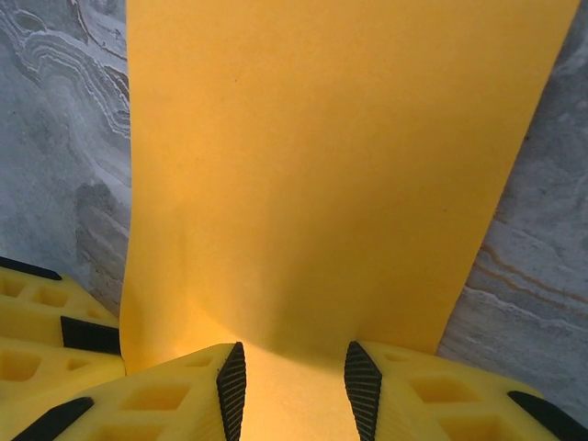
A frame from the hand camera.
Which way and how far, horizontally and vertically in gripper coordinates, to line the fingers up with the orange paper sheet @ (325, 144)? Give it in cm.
1 cm to the right, 5 cm up.
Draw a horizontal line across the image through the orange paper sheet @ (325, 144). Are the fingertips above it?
No.
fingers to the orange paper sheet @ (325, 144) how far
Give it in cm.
5 cm.
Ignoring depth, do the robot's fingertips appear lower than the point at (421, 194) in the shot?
Yes.
